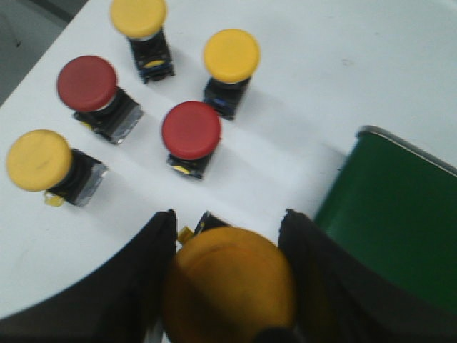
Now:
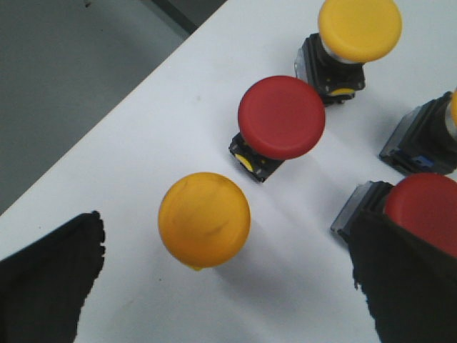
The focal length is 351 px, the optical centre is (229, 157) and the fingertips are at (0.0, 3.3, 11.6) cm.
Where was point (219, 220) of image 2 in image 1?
[45, 157]
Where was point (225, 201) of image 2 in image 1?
[48, 144]
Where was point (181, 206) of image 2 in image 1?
[19, 154]
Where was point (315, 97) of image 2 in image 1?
[106, 64]
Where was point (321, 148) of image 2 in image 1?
[157, 108]
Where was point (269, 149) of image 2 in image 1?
[81, 105]
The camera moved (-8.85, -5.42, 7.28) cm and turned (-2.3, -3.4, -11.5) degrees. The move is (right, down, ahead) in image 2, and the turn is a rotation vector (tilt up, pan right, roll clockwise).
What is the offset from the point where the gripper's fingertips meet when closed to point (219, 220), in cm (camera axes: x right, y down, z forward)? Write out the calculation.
Match in image 1: (45, 157)
Lens distortion: small
Without the rotation = (45, 157) rotated by (2.3, 3.4, 11.5) degrees = (75, 109)
Parallax in x = 75 - 219 = -144 px
Pixels from centre = 75 - 229 = -154 px
Depth = (focal length * move right - pixels from centre * move ahead) / parallax = (351 * (-8.85) - (-154) * 7.28) / (-144) = (-3106.35 - (-1121.12)) / (-144) = -1985.23 / (-144) = 13.8 cm
Right of the camera = (x - centre x) * depth / focal length = (219 - 229) * 13.8 / 351 = -0.4 cm
Down from the camera = (y - centre y) * depth / focal length = (220 - 157) * 13.8 / 351 = 2.5 cm
From the fingertips = (right, down, depth) - fingertips = (-0.4, 2.5, 13.8) - (0.0, 3.3, 11.6) = (-0.4, -0.8, 2.2) cm
Between the fingers? no
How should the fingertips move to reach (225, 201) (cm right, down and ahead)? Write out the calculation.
Match in image 1: (48, 144)
Lens distortion: small
Without the rotation = (48, 144) rotated by (2.3, 3.4, 11.5) degrees = (80, 98)
Parallax in x = 80 - 225 = -145 px
Pixels from centre = 80 - 229 = -149 px
Depth = (focal length * move right - pixels from centre * move ahead) / parallax = (351 * (-8.85) - (-149) * 7.28) / (-145) = (-3106.35 - (-1084.72)) / (-145) = -2021.63 / (-145) = 13.9 cm
Right of the camera = (x - centre x) * depth / focal length = (225 - 229) * 13.9 / 351 = -0.2 cm
Down from the camera = (y - centre y) * depth / focal length = (201 - 157) * 13.9 / 351 = 1.7 cm
From the fingertips = (right, down, depth) - fingertips = (-0.2, 1.7, 13.9) - (0.0, 3.3, 11.6) = (-0.2, -1.6, 2.3) cm
Between the fingers? no
